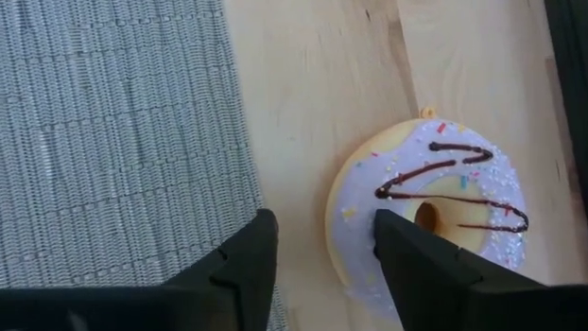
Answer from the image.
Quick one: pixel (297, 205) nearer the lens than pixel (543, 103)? yes
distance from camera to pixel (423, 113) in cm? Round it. 14 centimeters
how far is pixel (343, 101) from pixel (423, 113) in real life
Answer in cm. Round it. 4 centimeters
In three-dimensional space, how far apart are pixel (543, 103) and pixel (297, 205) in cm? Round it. 14 centimeters
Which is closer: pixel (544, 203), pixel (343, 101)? pixel (343, 101)
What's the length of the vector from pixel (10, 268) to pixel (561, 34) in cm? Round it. 26 centimeters
